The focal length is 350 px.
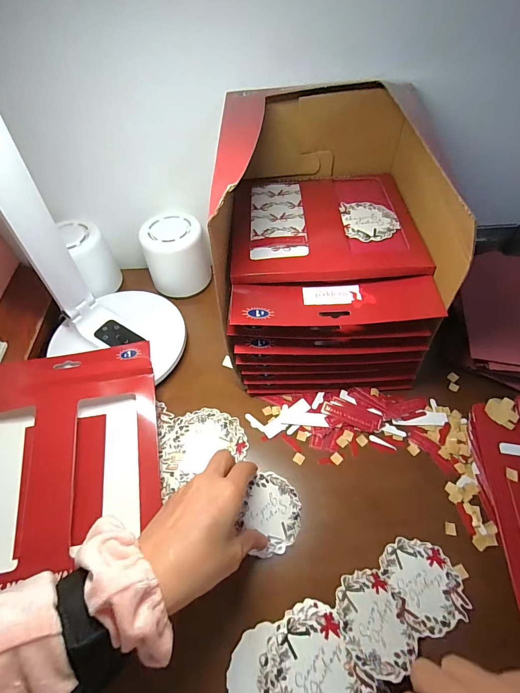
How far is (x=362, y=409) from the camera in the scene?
39.5 centimetres

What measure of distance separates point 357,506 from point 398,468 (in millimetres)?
60

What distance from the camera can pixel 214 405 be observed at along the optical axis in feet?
1.367

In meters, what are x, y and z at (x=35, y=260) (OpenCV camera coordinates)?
(-0.223, -0.085, 0.348)

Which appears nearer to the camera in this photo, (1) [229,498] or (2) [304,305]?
(1) [229,498]

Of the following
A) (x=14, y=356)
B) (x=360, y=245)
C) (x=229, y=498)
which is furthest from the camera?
(x=14, y=356)

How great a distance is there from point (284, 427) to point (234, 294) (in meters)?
0.159

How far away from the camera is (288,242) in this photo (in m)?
0.359

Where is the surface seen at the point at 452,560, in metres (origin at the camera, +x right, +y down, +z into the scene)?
(0.173, 0.192, 0.315)

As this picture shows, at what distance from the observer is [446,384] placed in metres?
0.419

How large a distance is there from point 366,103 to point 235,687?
0.549 m

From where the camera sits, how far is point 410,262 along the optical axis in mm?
332

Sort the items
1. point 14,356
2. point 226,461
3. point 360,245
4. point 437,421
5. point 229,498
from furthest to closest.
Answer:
point 14,356 → point 437,421 → point 360,245 → point 226,461 → point 229,498

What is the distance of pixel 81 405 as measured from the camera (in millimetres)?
367

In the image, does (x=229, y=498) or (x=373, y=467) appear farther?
(x=373, y=467)

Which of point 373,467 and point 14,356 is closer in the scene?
point 373,467

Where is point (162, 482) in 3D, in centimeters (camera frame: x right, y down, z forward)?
(-9.9, 13.9, 35.7)

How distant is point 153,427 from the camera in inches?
14.32

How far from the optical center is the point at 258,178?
17.76 inches

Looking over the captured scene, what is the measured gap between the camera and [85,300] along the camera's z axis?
429mm

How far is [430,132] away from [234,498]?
1.405ft

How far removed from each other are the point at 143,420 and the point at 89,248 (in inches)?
9.80
